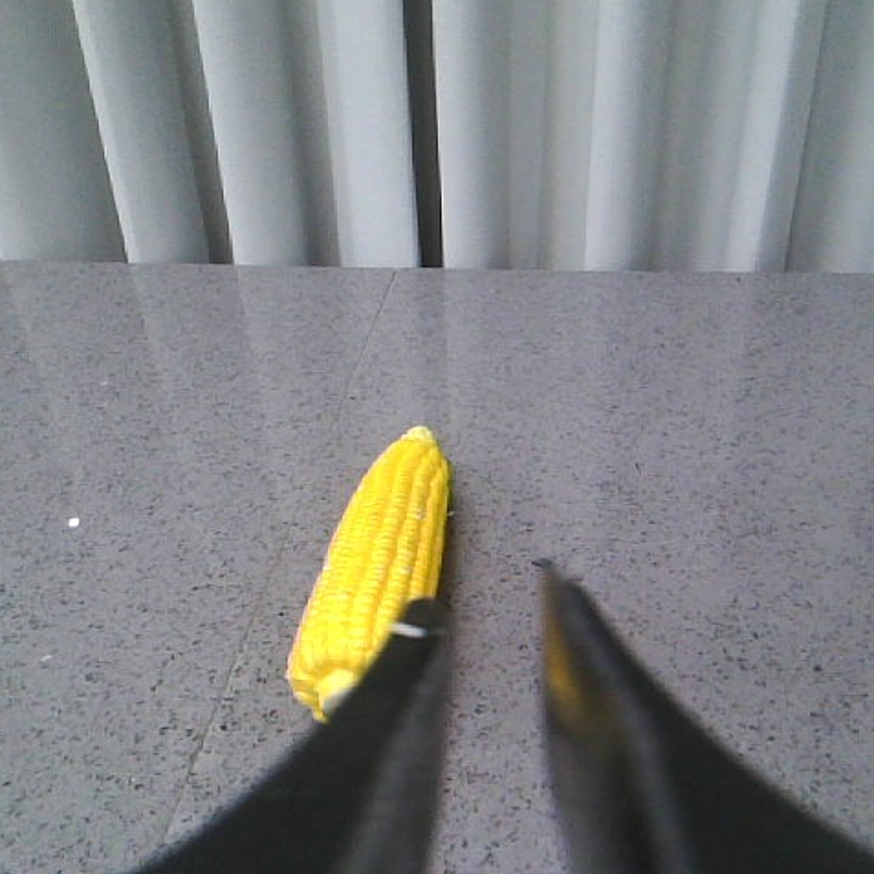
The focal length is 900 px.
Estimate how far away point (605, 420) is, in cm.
53.0
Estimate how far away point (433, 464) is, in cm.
42.6
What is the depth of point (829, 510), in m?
0.45
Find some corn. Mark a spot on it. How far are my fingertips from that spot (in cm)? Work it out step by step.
Where the fingertips would meet: pixel (504, 660), depth: about 11.7 cm
Corn: pixel (383, 561), depth: about 35.0 cm
Ahead = object depth - fingertip depth = 35.0 - 11.7 = 23.3 cm
Right of the fingertips: about -4.1 cm
Down from the fingertips: about 2.6 cm
Distance = sqrt(ahead^2 + right^2 + down^2) = sqrt(23.3^2 + (-4.1)^2 + 2.6^2) = 23.8 cm
